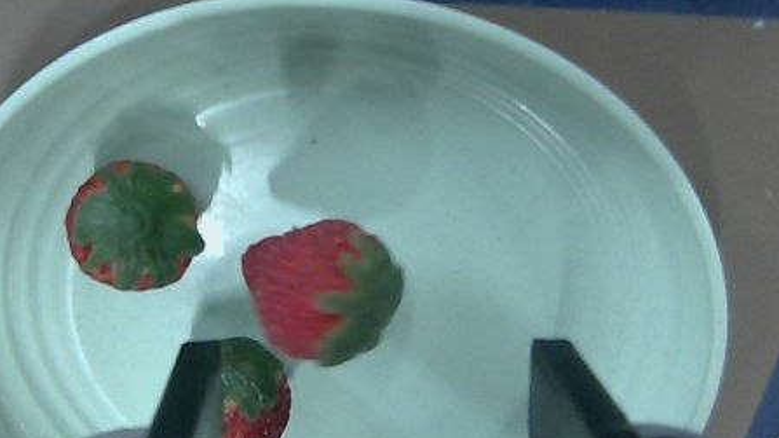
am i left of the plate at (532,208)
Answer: Yes.
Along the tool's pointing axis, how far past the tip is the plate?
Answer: 43 millimeters along the approach axis.
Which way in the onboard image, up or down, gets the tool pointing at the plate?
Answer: Move the hand up.
